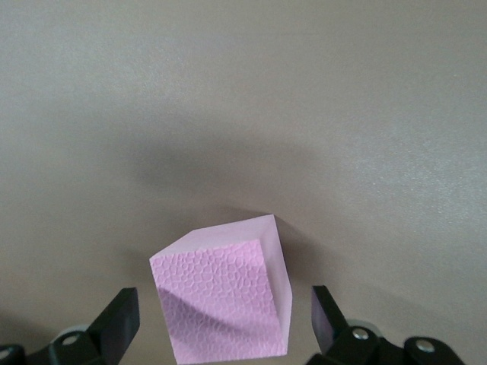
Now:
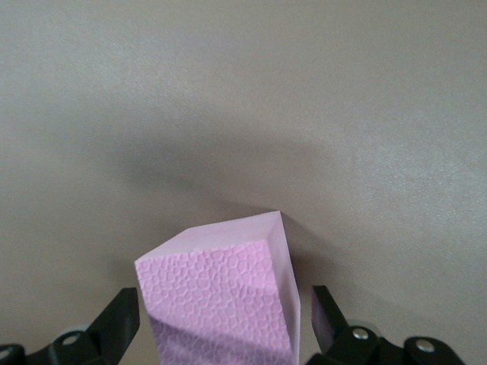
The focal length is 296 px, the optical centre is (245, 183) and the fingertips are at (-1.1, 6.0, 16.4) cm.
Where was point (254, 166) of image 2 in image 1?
[251, 173]
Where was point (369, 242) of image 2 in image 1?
[352, 241]
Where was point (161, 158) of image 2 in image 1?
[167, 164]
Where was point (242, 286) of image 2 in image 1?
[240, 279]
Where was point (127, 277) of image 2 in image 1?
[139, 271]
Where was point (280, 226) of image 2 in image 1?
[273, 228]
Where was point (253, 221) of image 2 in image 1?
[249, 224]
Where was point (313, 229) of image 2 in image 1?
[303, 230]
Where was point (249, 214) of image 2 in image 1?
[246, 218]
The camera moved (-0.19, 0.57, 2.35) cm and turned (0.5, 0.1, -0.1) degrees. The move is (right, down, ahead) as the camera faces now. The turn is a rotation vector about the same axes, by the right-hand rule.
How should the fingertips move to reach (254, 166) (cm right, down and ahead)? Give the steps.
In image 1: (251, 173)
Lens distortion: small
Without the rotation = (251, 173) rotated by (-0.5, -0.1, 0.1) degrees = (250, 176)
Shift in y = 176 - 166 = 10 px
Pixels from centre = 176 - 183 = -7 px
Depth = (focal length × move down - pixels from centre × move ahead) / shift = (296 × 0.57 - (-7) × 2.35) / 10 = (168.72 - (-16.45)) / 10 = 185.17 / 10 = 18.5 cm
Right of the camera = (x - centre x) × depth / focal length = (254 - 245) × 18.5 / 296 = 0.6 cm
Down from the camera = (y - centre y) × depth / focal length = (166 - 183) × 18.5 / 296 = -1.1 cm
From the fingertips = (right, down, depth) - fingertips = (0.6, -1.1, 18.5) - (-1.1, 6.0, 16.4) = (1.7, -7.1, 2.1) cm
Would closing now pinch that exact spot? no
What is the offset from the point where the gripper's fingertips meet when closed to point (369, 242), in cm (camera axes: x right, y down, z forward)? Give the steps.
In image 1: (352, 241)
Lens distortion: small
Without the rotation = (352, 241) rotated by (-0.5, -0.1, 0.1) degrees = (351, 244)
Shift in x = 351 - 369 = -18 px
Pixels from centre = 351 - 245 = 106 px
Depth = (focal length × move right - pixels from centre × move ahead) / shift = (296 × (-0.19) - 106 × 2.35) / (-18) = (-56.24 - 249.1) / (-18) = -305.34 / (-18) = 17.0 cm
Right of the camera = (x - centre x) × depth / focal length = (369 - 245) × 17.0 / 296 = 7.1 cm
Down from the camera = (y - centre y) × depth / focal length = (242 - 183) × 17.0 / 296 = 3.4 cm
From the fingertips = (right, down, depth) - fingertips = (7.1, 3.4, 17.0) - (-1.1, 6.0, 16.4) = (8.2, -2.6, 0.6) cm
Would closing now pinch that exact spot? no
